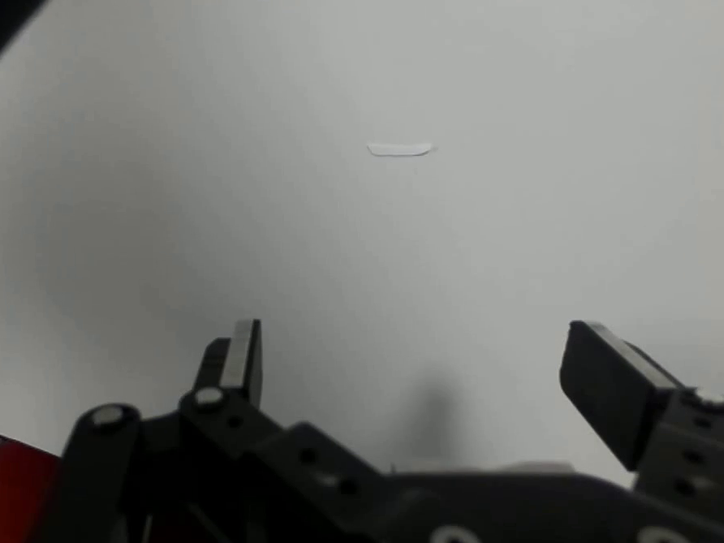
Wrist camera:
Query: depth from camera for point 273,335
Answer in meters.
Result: 0.253 m or so.
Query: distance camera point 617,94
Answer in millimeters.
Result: It's about 207 mm away.
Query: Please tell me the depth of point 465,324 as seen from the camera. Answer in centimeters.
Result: Roughly 23.8 cm from the viewpoint.
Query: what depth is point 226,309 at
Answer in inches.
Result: The depth is 10.0 in.
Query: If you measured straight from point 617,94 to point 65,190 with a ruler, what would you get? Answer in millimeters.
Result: Approximately 234 mm.
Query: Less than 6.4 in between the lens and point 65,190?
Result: Nope.
